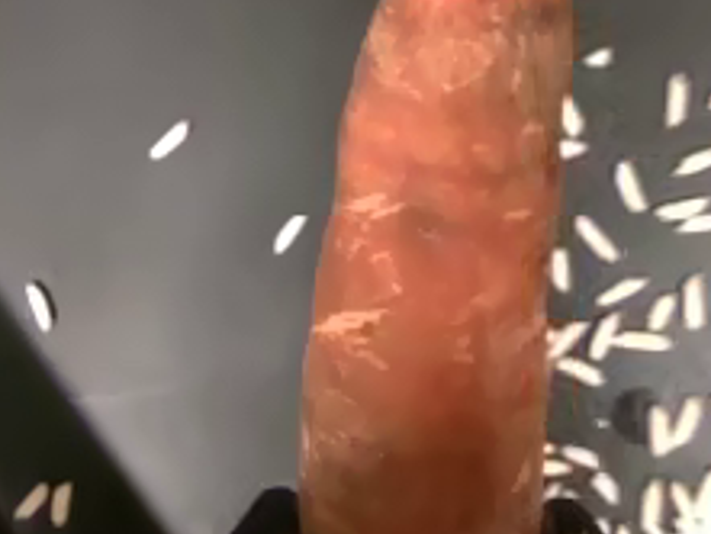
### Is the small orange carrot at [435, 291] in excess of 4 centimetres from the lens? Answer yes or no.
Yes.

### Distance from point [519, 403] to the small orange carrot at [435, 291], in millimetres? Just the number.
12

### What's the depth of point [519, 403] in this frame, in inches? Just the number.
3.3

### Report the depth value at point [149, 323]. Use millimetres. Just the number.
145

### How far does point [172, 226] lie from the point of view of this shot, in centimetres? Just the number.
14.2

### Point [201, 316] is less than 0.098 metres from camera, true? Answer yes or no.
No.

